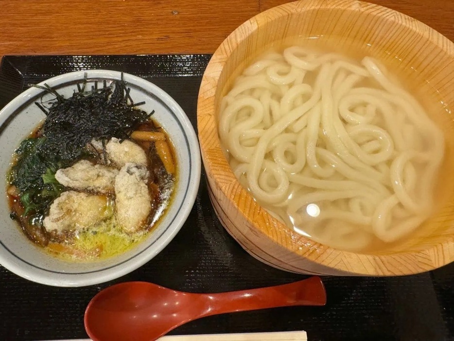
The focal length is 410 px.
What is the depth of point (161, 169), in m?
0.342
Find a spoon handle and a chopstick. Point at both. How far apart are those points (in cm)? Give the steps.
Spoon handle: pixel (269, 297), depth ~ 30.4 cm
Chopstick: pixel (241, 337), depth ~ 29.5 cm
Difference in the image plane ~ 3.3 cm
Depth difference = 30.4 - 29.5 = 0.9 cm
Distance = sqrt(difference in the image plane**2 + depth difference**2) = sqrt(3.3**2 + 0.9**2) = 3.4 cm
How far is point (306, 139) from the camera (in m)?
0.299
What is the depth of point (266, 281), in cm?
31.9
